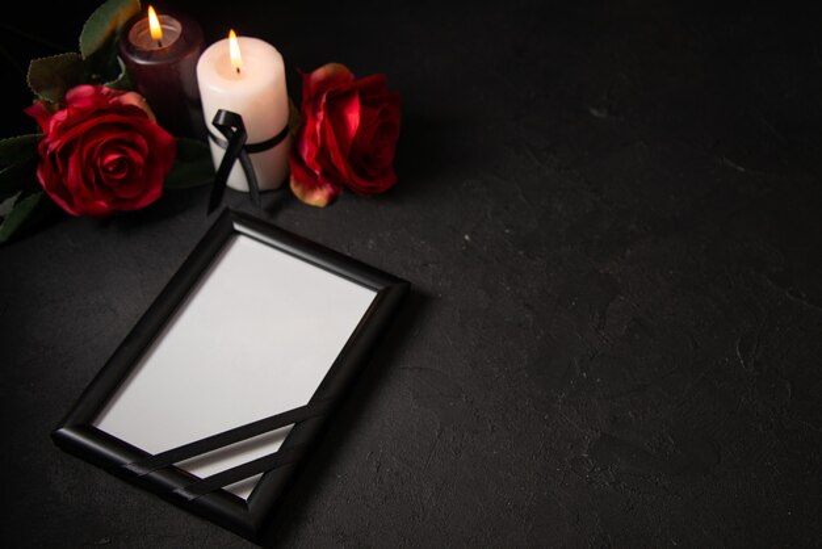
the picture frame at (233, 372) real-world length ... 0.19 m
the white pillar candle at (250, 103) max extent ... 0.10 m
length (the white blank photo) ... 0.16 m
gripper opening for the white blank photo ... 0.10 m
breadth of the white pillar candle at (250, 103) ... 0.05 m
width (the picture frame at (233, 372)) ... 0.13 m
